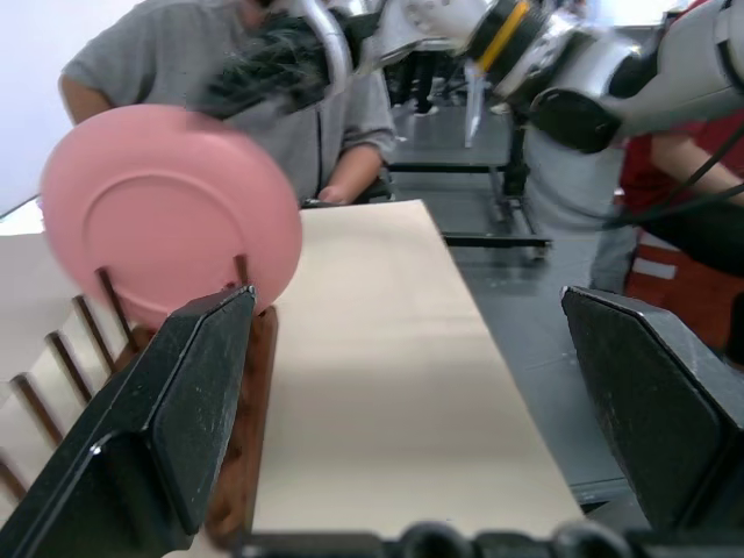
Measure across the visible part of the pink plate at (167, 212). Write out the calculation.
Real size ≈ 18.1 cm
Endpoints: (46, 230), (292, 195)
Size in the image = sqrt((292 - 46)^2 + (230 - 195)^2) = 248 px
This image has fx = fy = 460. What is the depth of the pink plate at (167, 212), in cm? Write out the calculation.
Depth = focal length * real size / size in the image = 460 * 18.1 / 248 = 33.6 cm
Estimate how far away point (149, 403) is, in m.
0.061
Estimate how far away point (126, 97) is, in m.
0.866
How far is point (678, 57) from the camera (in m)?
0.269
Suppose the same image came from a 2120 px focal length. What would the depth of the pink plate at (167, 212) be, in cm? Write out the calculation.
Depth = focal length * real size / size in the image = 2120 * 18.1 / 248 = 154.7 cm
